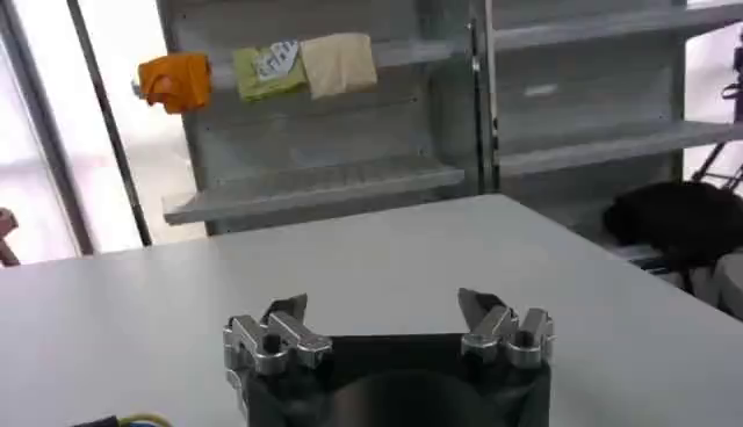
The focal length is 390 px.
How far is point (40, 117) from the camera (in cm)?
162.0
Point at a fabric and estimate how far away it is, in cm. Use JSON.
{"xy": [337, 55], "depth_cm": 105.8}
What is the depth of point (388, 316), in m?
0.32
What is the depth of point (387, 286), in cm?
37.8
